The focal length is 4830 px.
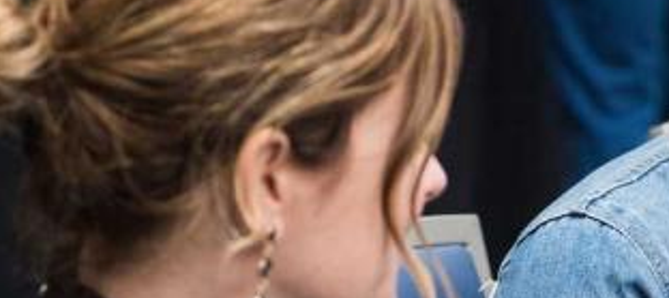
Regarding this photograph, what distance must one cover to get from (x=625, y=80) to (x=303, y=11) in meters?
5.25

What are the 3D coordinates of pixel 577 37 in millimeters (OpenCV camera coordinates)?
(401, -184, 7947)

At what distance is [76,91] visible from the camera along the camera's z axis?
2.72m

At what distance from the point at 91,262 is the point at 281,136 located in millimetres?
155

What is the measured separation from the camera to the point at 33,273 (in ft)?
9.74

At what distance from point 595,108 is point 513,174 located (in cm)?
26

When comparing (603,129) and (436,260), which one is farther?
(603,129)

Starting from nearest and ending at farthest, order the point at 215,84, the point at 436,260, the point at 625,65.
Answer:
the point at 215,84 → the point at 436,260 → the point at 625,65

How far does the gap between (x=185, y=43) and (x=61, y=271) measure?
19 centimetres

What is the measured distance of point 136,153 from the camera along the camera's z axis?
8.92ft

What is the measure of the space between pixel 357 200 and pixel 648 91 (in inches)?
204

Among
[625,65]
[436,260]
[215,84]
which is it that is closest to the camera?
[215,84]

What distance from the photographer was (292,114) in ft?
8.98

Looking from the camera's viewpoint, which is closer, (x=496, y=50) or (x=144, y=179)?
(x=144, y=179)

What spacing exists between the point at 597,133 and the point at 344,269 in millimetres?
5116

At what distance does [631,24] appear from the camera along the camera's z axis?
7.90 m

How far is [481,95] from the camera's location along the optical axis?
806 cm

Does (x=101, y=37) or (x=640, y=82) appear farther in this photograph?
(x=640, y=82)

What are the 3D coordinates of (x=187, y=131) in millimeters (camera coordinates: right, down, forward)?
(-82, -10, 2718)

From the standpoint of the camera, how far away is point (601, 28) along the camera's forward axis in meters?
7.92

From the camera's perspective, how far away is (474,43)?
7.98 metres

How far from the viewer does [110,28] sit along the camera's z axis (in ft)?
8.91

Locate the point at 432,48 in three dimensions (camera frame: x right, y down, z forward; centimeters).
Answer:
(6, -6, 290)
